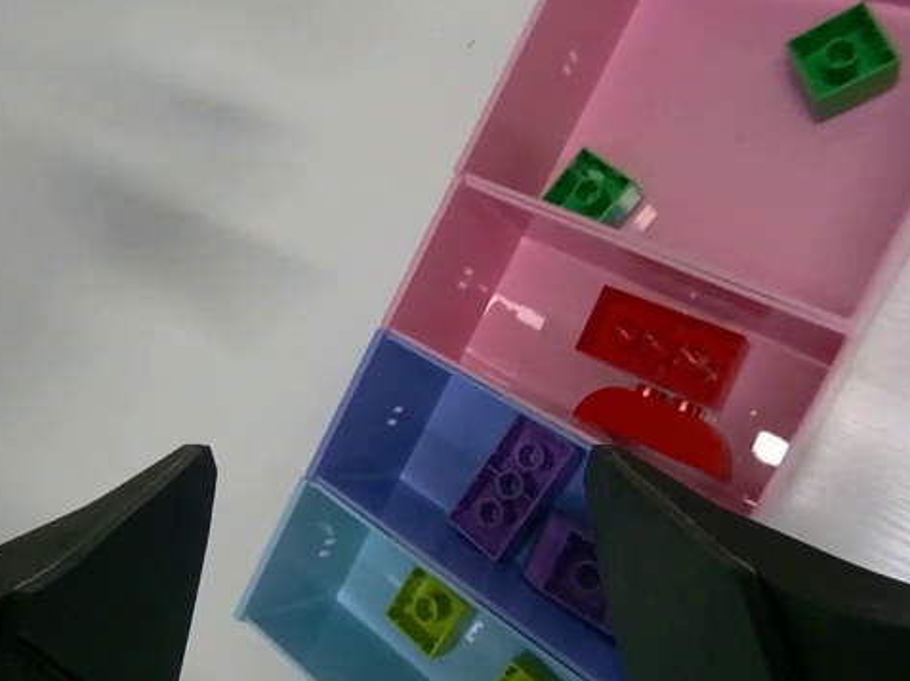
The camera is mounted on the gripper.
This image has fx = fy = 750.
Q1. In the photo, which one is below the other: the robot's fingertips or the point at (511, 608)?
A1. the point at (511, 608)

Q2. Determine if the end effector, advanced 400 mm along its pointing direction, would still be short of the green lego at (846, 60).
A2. no

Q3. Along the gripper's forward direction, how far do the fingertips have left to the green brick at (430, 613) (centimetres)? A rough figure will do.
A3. around 6 cm

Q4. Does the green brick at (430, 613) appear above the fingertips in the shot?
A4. no

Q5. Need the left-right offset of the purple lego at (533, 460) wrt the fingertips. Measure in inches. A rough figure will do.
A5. right by 2 in

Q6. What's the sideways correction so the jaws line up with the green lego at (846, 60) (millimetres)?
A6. right by 185 mm

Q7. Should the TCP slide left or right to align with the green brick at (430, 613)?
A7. right

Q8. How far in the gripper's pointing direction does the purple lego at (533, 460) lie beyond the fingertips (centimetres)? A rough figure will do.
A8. around 11 cm

